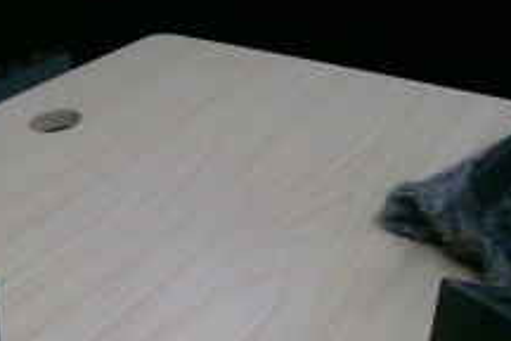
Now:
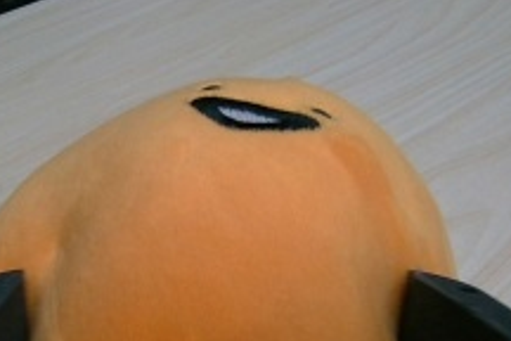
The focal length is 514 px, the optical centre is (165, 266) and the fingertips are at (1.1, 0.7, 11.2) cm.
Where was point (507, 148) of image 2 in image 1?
[200, 311]
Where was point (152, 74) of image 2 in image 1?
out of view
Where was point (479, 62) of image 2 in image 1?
[189, 225]
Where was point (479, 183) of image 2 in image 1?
out of view
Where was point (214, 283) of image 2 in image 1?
out of view
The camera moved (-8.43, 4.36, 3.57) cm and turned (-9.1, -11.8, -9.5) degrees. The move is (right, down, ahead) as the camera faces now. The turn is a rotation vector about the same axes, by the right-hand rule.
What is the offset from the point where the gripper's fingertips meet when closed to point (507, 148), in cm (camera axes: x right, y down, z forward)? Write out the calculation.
Same point in image 1: (200, 311)
Lens distortion: small
Without the rotation = (200, 311) rotated by (9.1, 11.8, 9.5) degrees = (308, 244)
Disparity in x = 308 - 507 = -199 px
Pixels from centre = 308 - 165 = 143 px
Depth = (focal length × move right - pixels from centre × move ahead) / disparity = (514 × (-8.43) - 143 × 3.57) / (-199) = (-4333.02 - 510.51) / (-199) = -4843.53 / (-199) = 24.3 cm
Right of the camera ≈ 16.3 cm
Down from the camera ≈ -5.7 cm
Offset = (right, down, depth) - fingertips = (16.3, -5.7, 24.3) - (1.1, 0.7, 11.2) = (15.2, -6.4, 13.1) cm
Between the fingers? no
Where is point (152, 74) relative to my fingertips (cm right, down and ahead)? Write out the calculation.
Same point in image 1: out of view, so can't triangulate
Depth ≈ 31.8 cm
Right of the camera = (x - centre x) × depth / focal length = (152 - 165) × 31.8 / 514 = -0.8 cm
Down from the camera = (y - centre y) × depth / focal length = (74 - 266) × 31.8 / 514 = -11.9 cm
Offset = (right, down, depth) - fingertips = (-0.8, -11.9, 31.8) - (1.1, 0.7, 11.2) = (-1.9, -12.6, 20.6) cm
Between the fingers? no
